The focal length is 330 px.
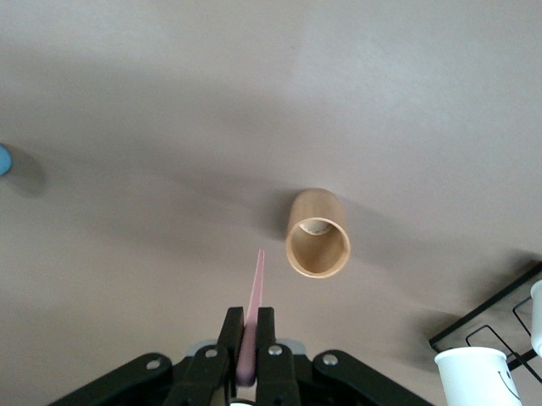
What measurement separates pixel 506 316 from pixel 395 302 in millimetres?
174

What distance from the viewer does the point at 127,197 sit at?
549 millimetres

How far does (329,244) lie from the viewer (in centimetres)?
46.7

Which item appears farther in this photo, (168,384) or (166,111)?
(166,111)

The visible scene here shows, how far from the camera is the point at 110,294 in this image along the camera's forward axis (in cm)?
62.3

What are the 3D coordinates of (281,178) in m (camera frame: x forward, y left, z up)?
(0.504, -0.013, 0.040)

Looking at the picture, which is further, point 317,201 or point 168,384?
point 317,201

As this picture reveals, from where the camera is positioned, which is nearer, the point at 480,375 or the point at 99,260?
the point at 480,375

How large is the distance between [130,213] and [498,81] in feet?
1.905

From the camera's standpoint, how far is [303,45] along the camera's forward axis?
0.438 metres

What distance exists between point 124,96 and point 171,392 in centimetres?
49.6

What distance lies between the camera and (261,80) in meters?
0.460

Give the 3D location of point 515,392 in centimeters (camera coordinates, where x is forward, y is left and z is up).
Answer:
(42.5, -31.6, -24.5)

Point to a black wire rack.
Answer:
(491, 314)

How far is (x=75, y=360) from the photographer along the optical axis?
697 millimetres

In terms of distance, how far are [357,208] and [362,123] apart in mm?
128

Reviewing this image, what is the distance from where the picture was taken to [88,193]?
0.555m

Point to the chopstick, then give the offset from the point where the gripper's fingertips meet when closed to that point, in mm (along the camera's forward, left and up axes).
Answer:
(253, 296), offset (23, 0, 7)

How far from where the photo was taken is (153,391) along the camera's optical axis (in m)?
0.104
